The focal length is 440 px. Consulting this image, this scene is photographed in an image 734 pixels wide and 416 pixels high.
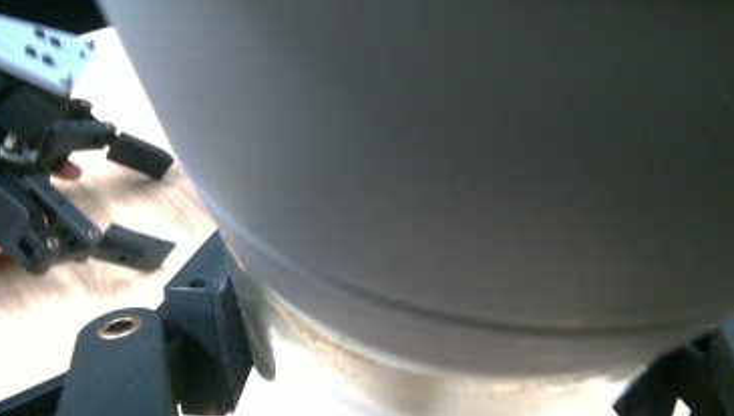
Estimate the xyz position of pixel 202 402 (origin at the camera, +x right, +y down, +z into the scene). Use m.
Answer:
(-0.028, 0.033, 0.075)

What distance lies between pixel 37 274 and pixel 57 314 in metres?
0.05

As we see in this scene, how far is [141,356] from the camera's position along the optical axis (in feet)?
0.20

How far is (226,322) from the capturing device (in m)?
0.07

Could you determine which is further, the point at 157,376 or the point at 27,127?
the point at 27,127

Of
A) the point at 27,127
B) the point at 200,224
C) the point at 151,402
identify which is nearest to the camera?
the point at 151,402

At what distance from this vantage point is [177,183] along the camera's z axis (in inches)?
12.64

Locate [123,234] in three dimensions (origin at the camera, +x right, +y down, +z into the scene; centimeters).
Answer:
(-13.0, 1.4, 23.3)

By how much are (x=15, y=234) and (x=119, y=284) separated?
0.06 m

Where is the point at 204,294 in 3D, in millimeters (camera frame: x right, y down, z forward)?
(-26, 14, 71)

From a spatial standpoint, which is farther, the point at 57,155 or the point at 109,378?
the point at 57,155

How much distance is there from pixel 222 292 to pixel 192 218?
0.806 ft

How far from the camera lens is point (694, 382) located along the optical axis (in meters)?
0.07

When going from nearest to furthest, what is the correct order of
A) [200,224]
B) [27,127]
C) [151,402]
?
[151,402] < [27,127] < [200,224]

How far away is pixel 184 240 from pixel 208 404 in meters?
0.23

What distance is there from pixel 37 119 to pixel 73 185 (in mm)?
102

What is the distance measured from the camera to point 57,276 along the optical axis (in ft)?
0.84

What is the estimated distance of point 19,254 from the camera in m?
0.20

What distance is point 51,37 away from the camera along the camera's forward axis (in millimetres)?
220

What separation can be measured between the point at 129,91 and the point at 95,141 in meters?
0.15

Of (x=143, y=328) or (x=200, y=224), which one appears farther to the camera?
(x=200, y=224)

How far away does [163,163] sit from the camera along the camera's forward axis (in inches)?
12.20

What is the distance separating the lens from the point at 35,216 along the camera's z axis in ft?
0.68
